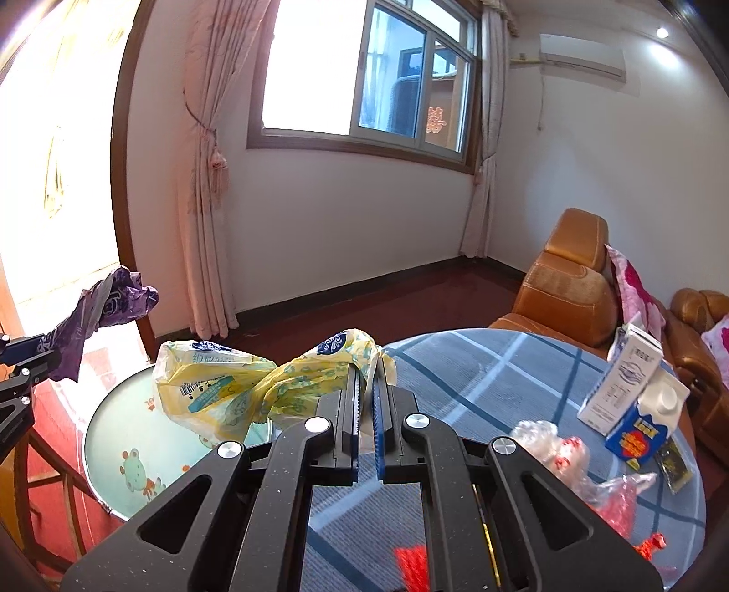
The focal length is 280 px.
How do point (251, 161) and point (237, 315) compare, which is closer to the camera? Return JSON.
Answer: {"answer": "point (251, 161)"}
Camera distance of point (268, 151) in centimetres? Return JSON.
Answer: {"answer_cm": 103.9}
Determine whether point (453, 271) or point (556, 296) is closer to the camera. Return JSON.
Answer: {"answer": "point (556, 296)"}
How far back from the lens is point (184, 177) in centimetres? Return JSON.
Answer: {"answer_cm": 78.1}
distance from camera to point (356, 358) in centimetres? Return JSON.
Answer: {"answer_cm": 11.7}
